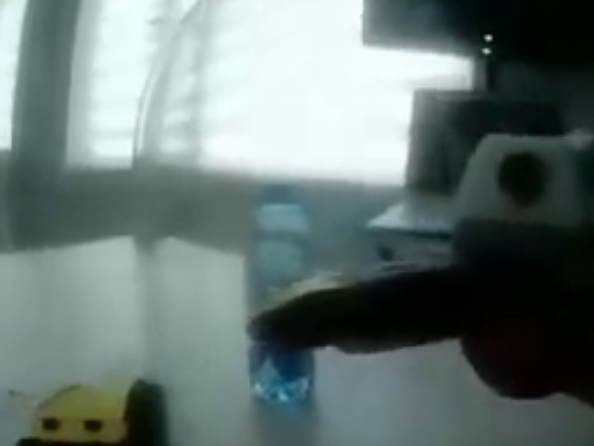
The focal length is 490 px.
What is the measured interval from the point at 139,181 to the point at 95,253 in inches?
35.95

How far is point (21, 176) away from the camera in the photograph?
8.153 feet

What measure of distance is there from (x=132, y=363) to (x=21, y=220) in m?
2.387

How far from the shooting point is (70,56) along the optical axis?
2233 mm

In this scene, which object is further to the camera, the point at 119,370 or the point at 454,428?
the point at 119,370

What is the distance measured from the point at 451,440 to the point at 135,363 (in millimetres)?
359

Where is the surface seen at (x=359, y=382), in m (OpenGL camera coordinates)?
(0.062, -0.174, -0.511)

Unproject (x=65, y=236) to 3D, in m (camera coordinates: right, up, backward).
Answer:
(-1.176, -0.091, -2.270)

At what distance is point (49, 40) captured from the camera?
2.343 metres

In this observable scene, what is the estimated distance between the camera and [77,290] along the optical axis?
0.816m

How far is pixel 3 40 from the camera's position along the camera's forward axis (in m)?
2.655

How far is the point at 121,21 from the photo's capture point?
202.3 centimetres

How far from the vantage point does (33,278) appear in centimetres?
85.6

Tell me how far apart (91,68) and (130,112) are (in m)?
0.412

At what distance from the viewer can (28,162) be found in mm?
2444

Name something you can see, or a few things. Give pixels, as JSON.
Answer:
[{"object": "Mizone bottle", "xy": [280, 375]}]
